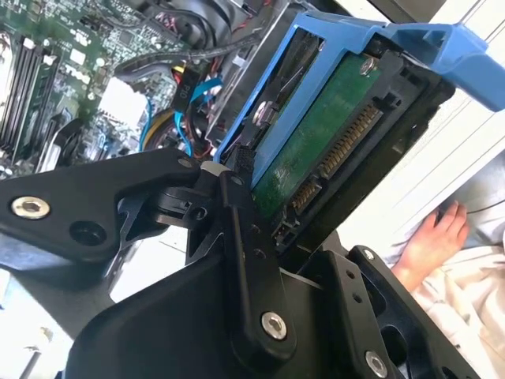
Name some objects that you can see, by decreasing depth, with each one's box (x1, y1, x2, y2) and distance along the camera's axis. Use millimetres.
1. green motherboard: [0, 0, 181, 159]; 327 mm
2. black cable: [147, 0, 217, 47]; 320 mm
3. black cable: [89, 0, 149, 30]; 309 mm
4. black cable: [185, 105, 208, 152]; 299 mm
5. blue cable: [174, 77, 223, 156]; 261 mm
6. black cable: [115, 62, 173, 83]; 204 mm
7. black cable: [115, 33, 261, 75]; 203 mm

